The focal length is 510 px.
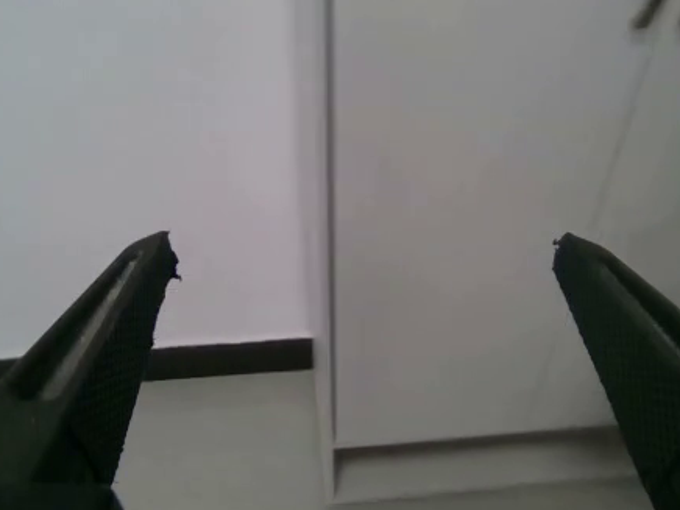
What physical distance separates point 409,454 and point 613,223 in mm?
374

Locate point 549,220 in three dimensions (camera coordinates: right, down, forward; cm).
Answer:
(15.5, -2.5, 38.0)

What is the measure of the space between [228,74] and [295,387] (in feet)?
1.361

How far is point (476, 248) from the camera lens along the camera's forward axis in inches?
15.15

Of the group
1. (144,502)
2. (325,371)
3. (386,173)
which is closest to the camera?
(386,173)

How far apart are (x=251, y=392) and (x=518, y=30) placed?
21.65 inches

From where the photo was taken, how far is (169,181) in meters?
0.557

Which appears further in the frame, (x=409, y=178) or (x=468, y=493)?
(x=468, y=493)

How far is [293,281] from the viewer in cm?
64.8

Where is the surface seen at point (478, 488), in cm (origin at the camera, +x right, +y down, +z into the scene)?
(16.4, 28.1, 59.8)

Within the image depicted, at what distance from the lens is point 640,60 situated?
323 mm

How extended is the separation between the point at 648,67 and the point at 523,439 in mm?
473

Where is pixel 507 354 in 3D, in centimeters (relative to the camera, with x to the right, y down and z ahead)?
(15.1, 9.1, 45.8)

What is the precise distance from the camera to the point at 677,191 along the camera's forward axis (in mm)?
379

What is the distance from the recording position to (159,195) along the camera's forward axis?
564mm

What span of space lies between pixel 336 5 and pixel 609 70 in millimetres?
179

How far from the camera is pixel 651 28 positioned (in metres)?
0.313

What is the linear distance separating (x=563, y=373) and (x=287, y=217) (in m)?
0.340

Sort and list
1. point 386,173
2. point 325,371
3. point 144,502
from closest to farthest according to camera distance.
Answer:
1. point 386,173
2. point 325,371
3. point 144,502

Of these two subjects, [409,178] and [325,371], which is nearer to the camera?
[409,178]

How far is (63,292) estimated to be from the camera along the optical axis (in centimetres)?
61.2

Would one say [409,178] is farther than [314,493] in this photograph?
No

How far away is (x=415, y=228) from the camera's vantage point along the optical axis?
36.7cm
